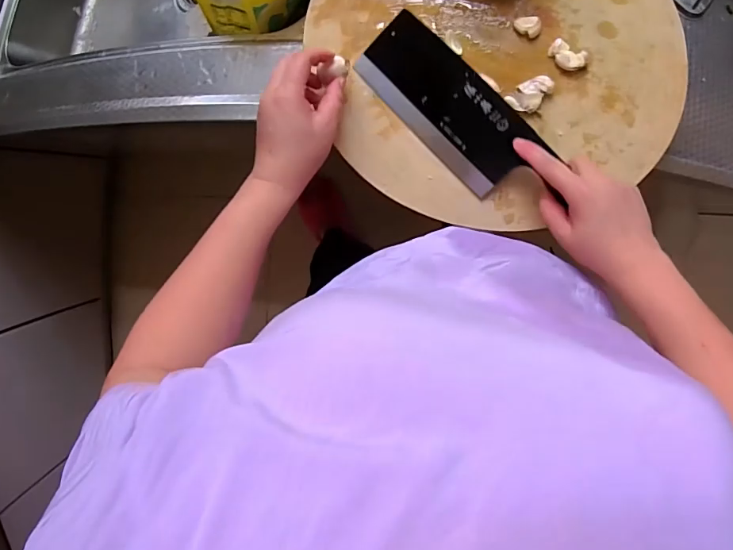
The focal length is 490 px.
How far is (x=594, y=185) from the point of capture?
1.188ft

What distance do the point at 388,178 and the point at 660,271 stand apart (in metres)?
0.26

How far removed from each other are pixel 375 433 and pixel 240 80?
478 mm

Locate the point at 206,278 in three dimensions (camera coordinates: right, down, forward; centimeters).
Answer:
(-12.2, 0.1, 35.8)

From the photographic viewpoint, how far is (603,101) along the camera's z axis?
42.3 cm

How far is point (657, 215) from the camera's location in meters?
1.15

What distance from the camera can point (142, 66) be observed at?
0.55 metres

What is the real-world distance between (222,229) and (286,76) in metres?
0.14

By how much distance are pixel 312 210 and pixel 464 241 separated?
87.1cm

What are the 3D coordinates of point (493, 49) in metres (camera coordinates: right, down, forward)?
(0.115, -0.224, 0.435)

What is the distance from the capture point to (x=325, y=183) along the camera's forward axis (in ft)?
4.25

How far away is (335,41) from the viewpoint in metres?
0.46

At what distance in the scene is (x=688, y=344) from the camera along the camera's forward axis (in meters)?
0.32

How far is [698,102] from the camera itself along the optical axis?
0.46 metres

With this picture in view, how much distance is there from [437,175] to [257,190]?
17.0 centimetres

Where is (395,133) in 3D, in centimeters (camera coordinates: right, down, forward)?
(2.4, -13.5, 45.5)

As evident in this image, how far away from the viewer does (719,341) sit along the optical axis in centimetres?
31.4
